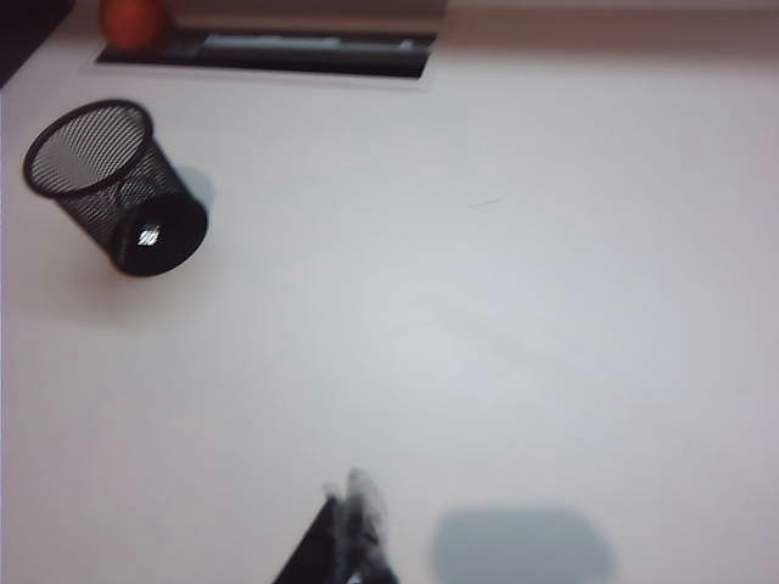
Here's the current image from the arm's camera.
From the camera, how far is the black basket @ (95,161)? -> 0.416 meters
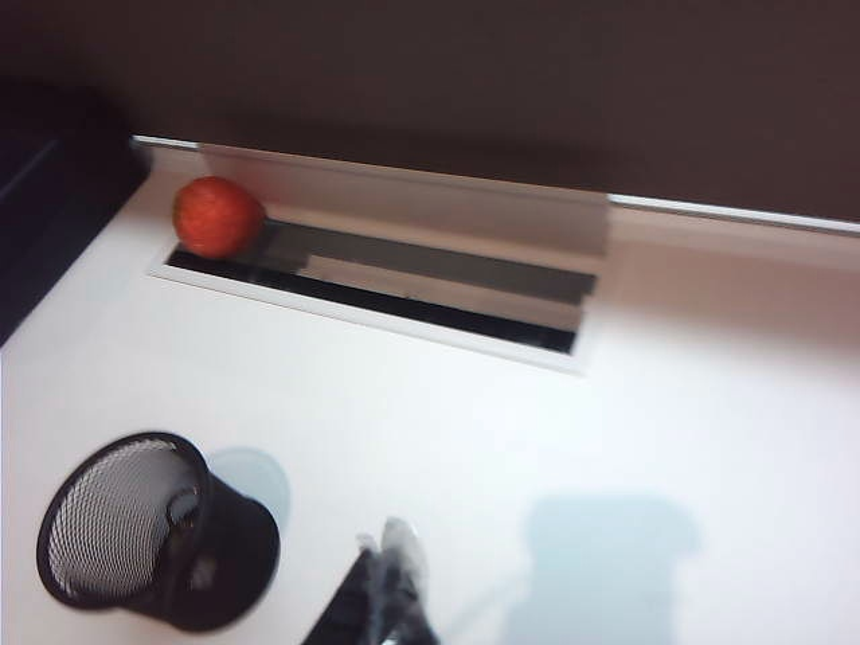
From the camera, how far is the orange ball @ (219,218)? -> 0.518 meters
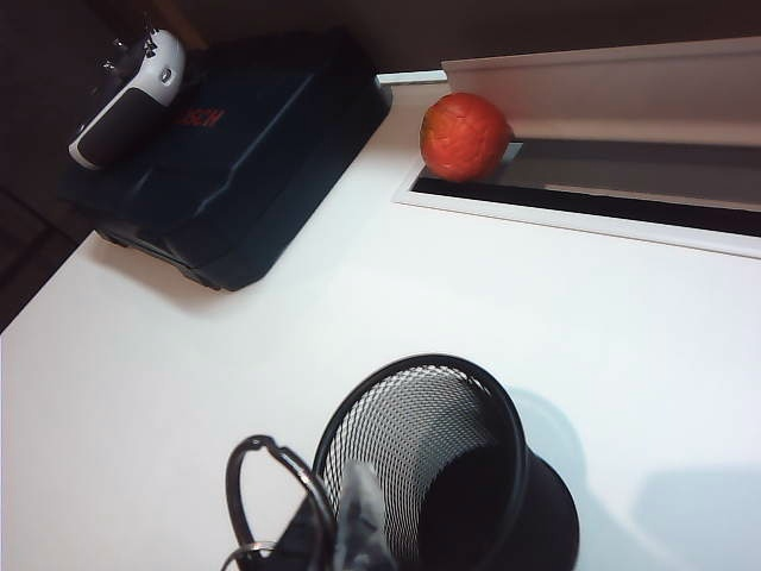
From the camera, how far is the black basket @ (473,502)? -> 0.284 meters
